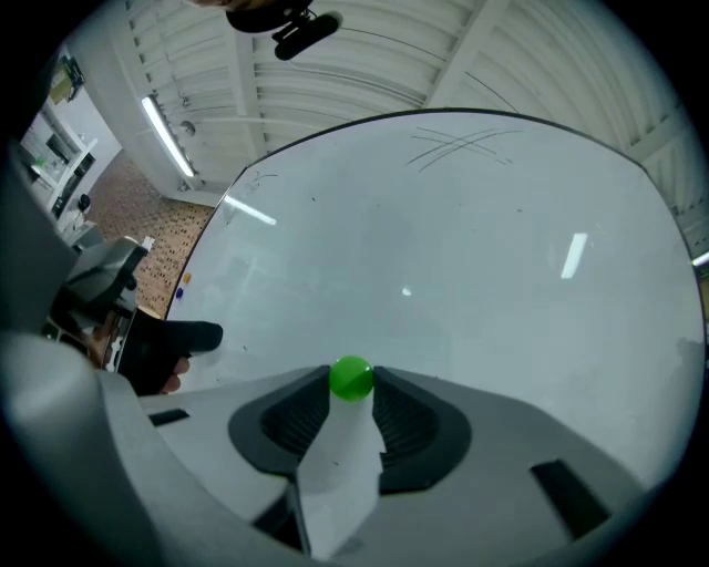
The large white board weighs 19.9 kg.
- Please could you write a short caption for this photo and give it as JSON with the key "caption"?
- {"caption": "A gripper holds a round green object in front of a large white board."}
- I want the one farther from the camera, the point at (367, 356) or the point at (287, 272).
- The point at (287, 272).
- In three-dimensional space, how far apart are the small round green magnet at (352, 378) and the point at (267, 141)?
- 2.460 m.
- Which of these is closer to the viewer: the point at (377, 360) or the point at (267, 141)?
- The point at (377, 360).
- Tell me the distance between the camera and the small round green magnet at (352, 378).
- 0.105 m.
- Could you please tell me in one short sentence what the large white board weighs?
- The large white board weighs 19.9 kg.
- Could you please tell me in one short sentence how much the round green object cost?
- I'm sorry, but the photo can't tell me what the round green object cost.
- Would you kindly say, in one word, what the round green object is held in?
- Gripper
